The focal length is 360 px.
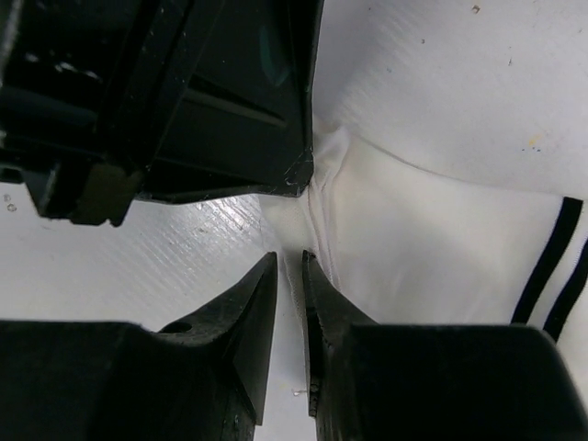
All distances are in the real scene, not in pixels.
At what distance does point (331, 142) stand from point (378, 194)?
29 mm

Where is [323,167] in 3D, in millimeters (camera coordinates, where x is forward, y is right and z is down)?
(152, 9, -21)

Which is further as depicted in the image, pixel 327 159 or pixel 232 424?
pixel 327 159

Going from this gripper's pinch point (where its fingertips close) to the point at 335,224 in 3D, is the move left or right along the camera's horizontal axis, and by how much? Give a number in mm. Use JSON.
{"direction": "right", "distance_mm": 20}

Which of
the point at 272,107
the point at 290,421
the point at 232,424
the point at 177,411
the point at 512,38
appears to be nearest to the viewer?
the point at 177,411

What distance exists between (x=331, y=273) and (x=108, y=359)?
13.0 cm

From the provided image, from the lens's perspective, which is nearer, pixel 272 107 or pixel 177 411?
pixel 177 411

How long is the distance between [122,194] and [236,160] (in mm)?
53

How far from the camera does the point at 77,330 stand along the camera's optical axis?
35mm

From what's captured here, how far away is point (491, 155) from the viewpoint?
14.7 cm

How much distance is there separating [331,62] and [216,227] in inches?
3.40

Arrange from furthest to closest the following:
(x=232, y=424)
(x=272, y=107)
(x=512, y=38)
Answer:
(x=512, y=38), (x=272, y=107), (x=232, y=424)

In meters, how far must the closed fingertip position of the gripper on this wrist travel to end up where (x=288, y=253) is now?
0.011

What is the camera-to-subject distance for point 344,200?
15.5 centimetres

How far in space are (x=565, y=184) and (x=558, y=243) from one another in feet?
0.081

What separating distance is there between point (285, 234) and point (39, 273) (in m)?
0.123

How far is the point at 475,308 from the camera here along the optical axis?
15.5 centimetres

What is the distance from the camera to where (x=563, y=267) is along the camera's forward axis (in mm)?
150

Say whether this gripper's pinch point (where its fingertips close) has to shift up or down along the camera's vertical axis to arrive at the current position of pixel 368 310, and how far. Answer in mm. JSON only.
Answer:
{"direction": "down", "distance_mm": 22}

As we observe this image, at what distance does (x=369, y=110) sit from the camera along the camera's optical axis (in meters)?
0.150

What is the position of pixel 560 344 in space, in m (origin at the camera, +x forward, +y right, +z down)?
(0.153, 0.111, 0.054)

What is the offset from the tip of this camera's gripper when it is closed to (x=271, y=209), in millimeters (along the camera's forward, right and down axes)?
(10, -8, -22)

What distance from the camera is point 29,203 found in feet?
0.559

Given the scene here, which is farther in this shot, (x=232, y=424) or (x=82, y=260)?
(x=82, y=260)

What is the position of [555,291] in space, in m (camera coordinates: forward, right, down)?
(0.151, 0.107, 0.031)

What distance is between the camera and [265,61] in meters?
0.088

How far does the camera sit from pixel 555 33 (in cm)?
14.0
